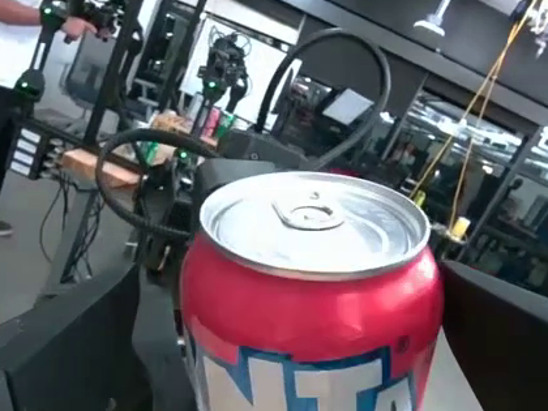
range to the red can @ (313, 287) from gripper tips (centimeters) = 3
